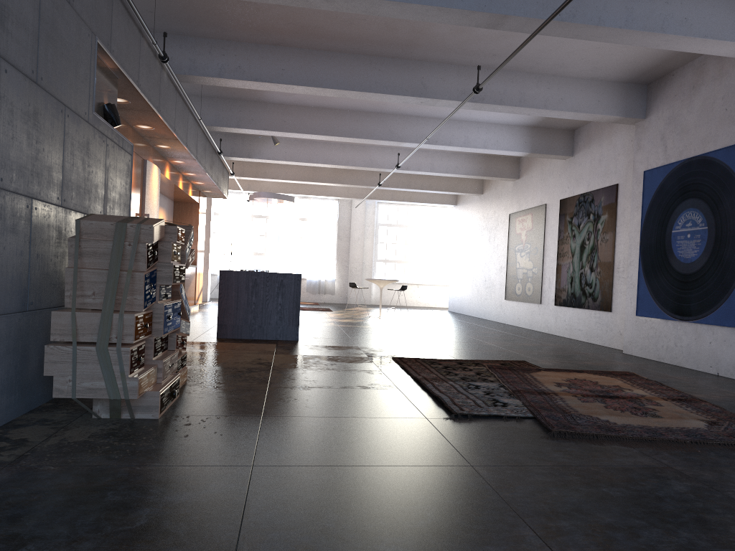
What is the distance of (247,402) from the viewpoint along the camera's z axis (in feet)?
15.0

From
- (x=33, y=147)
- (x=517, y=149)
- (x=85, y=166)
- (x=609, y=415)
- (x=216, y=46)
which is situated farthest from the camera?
(x=517, y=149)

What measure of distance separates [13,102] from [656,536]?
3904 mm

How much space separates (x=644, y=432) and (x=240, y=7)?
6.23 metres

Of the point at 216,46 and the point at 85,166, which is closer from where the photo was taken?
the point at 85,166

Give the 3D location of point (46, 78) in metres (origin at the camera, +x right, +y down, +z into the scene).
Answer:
(-2.20, -1.33, 4.02)

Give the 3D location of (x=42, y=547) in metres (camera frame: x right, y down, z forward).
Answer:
(-1.16, 0.85, 2.09)

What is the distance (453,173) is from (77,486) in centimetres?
1291

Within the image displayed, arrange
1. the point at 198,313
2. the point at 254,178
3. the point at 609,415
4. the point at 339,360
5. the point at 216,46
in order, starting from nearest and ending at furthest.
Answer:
the point at 609,415 → the point at 339,360 → the point at 216,46 → the point at 198,313 → the point at 254,178

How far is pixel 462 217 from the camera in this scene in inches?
785

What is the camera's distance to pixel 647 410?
4.85 meters

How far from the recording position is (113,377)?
145 inches

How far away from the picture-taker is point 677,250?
8375 millimetres

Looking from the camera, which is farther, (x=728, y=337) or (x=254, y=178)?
(x=254, y=178)

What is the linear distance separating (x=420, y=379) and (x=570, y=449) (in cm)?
230

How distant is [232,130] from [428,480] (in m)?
9.70

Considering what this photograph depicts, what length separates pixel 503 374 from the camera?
21.0ft

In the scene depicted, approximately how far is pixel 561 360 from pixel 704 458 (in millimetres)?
4606

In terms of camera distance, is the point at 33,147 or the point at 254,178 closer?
the point at 33,147

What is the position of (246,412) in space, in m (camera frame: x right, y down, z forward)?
(-0.99, 0.83, 4.25)

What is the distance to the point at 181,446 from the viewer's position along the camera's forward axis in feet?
11.0

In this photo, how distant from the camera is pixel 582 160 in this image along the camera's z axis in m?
11.8

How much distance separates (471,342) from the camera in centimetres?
1012
